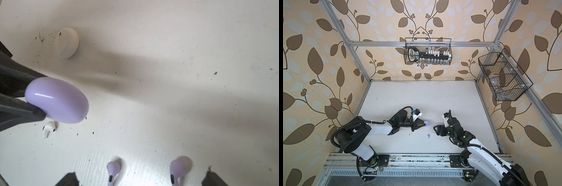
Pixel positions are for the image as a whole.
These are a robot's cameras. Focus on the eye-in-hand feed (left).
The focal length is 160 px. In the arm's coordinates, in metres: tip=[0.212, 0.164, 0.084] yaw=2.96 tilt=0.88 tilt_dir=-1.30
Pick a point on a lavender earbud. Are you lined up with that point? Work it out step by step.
Lavender earbud: at (178, 175)
Going straight down, the gripper lands at: (172, 167)
Gap right in the image ≈ 0.005 m
Gap up in the image ≈ -0.006 m
Image right, in the arm's axes = (cos(yaw), sin(yaw)) = (cos(2.96), sin(2.96)) = (-0.984, 0.181)
Image up, in the arm's axes = (-sin(yaw), cos(yaw)) = (-0.181, -0.984)
Move = gap right × image right + gap up × image up = 0.005 × (-0.984, 0.181) + (-0.006) × (-0.181, -0.984) = (-0.004, 0.007) m
Goal = tip + move = (0.212, 0.164) + (-0.004, 0.007) = (0.208, 0.171) m
Length of the move = √((-0.004)² + 0.007²) = 0.008 m
Lined up (within 0.02 m)? 0.008 < 0.02, so yes
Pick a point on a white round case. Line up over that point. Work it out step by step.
White round case: at (67, 42)
Going straight down, the gripper lands at: (172, 167)
Gap right in the image ≈ -0.163 m
Gap up in the image ≈ 0.167 m
Image right, in the arm's axes = (cos(yaw), sin(yaw)) = (cos(2.96), sin(2.96)) = (-0.984, 0.181)
Image up, in the arm's axes = (-sin(yaw), cos(yaw)) = (-0.181, -0.984)
Move = gap right × image right + gap up × image up = -0.163 × (-0.984, 0.181) + 0.167 × (-0.181, -0.984) = (0.130, -0.194) m
Goal = tip + move = (0.212, 0.164) + (0.130, -0.194) = (0.342, -0.030) m
Length of the move = √(0.130² + (-0.194)²) = 0.234 m
Lined up before the move (within 0.02 m)? 0.234 ≥ 0.02, so no
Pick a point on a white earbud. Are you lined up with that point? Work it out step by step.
White earbud: at (48, 128)
Going straight down, the gripper lands at: (172, 167)
Gap right in the image ≈ -0.199 m
Gap up in the image ≈ 0.041 m
Image right, in the arm's axes = (cos(yaw), sin(yaw)) = (cos(2.96), sin(2.96)) = (-0.984, 0.181)
Image up, in the arm's axes = (-sin(yaw), cos(yaw)) = (-0.181, -0.984)
Move = gap right × image right + gap up × image up = -0.199 × (-0.984, 0.181) + 0.041 × (-0.181, -0.984) = (0.188, -0.076) m
Goal = tip + move = (0.212, 0.164) + (0.188, -0.076) = (0.400, 0.088) m
Length of the move = √(0.188² + (-0.076)²) = 0.203 m
Lined up (within 0.02 m)? 0.203 ≥ 0.02, so no
